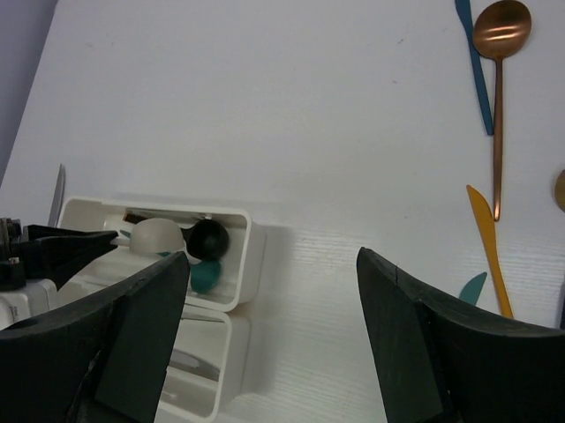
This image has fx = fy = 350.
need to line the fingers up with the copper spoon at x=503, y=26, which way, left or right?
Right
Please report the distance between the fingertips and the dark blue knife at x=478, y=74. (in mm)
317mm
Guess how far the copper spoon at x=503, y=26 is from the lens. (in mm)
325mm
